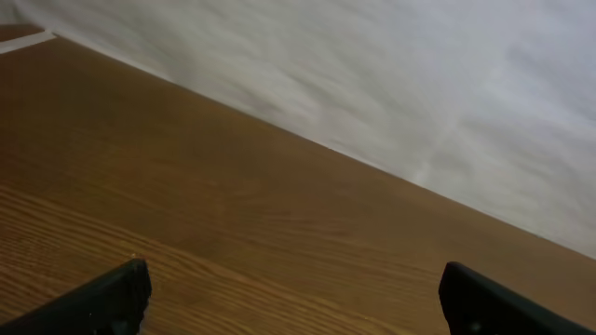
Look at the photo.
pixel <180, 32> to pixel <164, 23> straight line (m): 0.032
depth margin pixel <45, 42> over pixel <122, 154> (m): 0.175
nearest to cam (pixel <463, 111>|pixel <506, 314>): pixel <506, 314>
estimated depth of pixel <361, 144> (m): 0.641
pixel <164, 23> camera depth (m): 0.566
